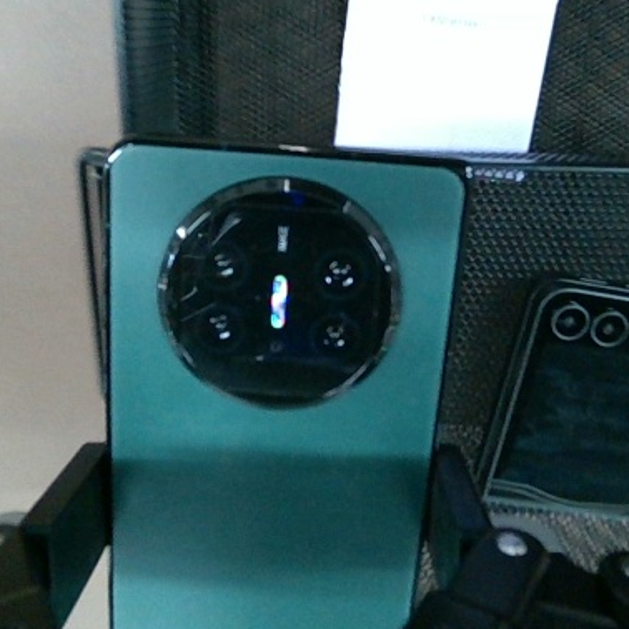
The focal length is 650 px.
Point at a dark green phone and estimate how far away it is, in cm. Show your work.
Location: (280, 400)
Edges: (108, 386), (438, 386)
Size in pixels = 438 - 108 = 330 px
Real size ≈ 6.8 cm
Distance from the camera = focal length × real size / size in pixels = 650 × 6.8 / 330 = 13.4 cm
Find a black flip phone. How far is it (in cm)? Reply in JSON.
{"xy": [609, 400], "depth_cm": 21.2}
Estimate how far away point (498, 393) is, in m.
0.22
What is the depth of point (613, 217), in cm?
32.2
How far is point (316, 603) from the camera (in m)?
0.14
